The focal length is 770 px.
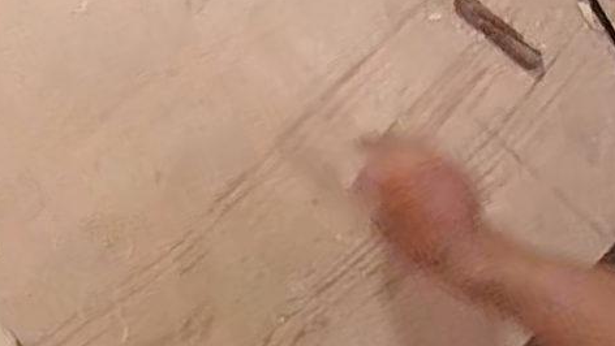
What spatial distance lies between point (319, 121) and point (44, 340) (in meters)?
0.304

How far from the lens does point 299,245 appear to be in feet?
2.274

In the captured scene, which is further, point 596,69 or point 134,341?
point 596,69

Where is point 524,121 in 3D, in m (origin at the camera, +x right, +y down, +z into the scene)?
(0.209, -0.050, 0.731)

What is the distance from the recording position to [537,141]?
727 millimetres

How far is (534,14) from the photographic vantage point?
755mm

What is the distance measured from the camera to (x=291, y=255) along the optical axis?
0.692 m

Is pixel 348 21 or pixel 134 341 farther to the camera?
pixel 348 21

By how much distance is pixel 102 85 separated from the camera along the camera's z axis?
73.6 cm

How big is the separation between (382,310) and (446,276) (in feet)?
0.372

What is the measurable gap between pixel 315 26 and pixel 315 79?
6.1 centimetres

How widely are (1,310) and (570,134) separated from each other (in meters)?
0.538

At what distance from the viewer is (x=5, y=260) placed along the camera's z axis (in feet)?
2.259

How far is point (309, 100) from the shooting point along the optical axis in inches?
28.63

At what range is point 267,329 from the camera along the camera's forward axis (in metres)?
0.676

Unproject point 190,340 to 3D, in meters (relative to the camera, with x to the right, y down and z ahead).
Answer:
(-0.100, 0.145, 0.671)

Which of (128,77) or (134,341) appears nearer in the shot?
(134,341)

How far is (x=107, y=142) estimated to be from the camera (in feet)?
2.377

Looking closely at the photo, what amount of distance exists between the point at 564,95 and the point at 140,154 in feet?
1.337

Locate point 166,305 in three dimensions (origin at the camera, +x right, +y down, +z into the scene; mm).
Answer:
(-123, 116, 682)

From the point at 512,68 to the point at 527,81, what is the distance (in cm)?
1.9
